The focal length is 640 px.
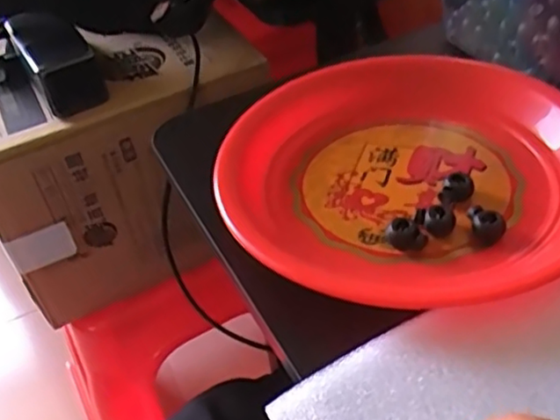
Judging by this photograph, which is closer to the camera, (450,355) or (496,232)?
(450,355)

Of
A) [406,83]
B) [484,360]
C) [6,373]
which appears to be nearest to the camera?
[484,360]

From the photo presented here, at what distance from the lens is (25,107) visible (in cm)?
59.6

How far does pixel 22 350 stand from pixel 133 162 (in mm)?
1742

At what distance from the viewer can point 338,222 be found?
38.0 cm

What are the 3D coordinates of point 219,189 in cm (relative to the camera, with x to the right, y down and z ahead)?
(-3.6, -1.2, 37.9)

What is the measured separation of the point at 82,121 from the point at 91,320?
23.7cm

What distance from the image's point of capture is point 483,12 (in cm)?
46.7

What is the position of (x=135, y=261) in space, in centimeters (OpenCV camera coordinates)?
(-14.7, 5.3, 65.8)

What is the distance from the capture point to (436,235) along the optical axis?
35.8 cm

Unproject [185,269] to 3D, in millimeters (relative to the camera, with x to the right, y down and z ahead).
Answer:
(-104, 65, 705)

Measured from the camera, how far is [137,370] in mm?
753

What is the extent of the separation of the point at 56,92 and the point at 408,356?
0.407 meters

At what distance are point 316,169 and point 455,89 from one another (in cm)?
11.7

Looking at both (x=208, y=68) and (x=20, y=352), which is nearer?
(x=208, y=68)

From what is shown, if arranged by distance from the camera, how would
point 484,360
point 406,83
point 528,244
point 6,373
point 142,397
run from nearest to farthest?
point 484,360 < point 528,244 < point 406,83 < point 142,397 < point 6,373

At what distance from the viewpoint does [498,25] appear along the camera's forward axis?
45.6 centimetres

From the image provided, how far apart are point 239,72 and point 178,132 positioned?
15.4cm

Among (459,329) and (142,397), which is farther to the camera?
(142,397)

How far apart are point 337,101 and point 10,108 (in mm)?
329

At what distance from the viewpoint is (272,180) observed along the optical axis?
0.411m

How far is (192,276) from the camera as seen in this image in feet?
2.366

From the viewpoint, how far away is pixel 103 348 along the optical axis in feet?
2.376
